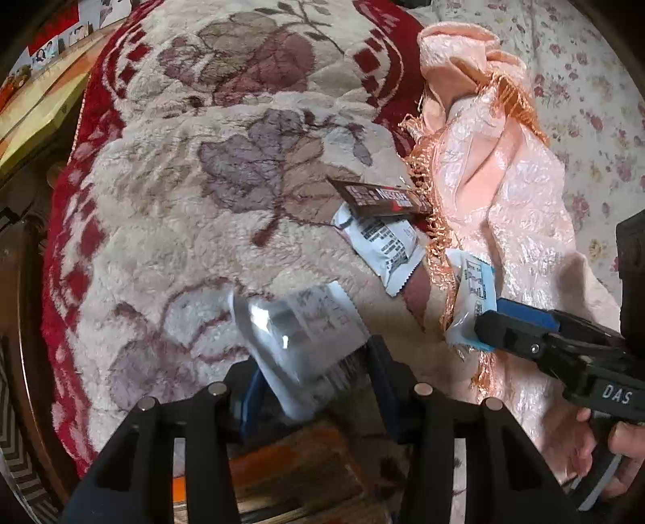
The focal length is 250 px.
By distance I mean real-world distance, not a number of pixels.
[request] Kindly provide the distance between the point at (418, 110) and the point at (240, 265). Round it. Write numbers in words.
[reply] Thirty-two centimetres.
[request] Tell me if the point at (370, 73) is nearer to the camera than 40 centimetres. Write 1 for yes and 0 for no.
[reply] 1
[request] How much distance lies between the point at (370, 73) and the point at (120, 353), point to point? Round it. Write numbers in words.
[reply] Thirty-seven centimetres.
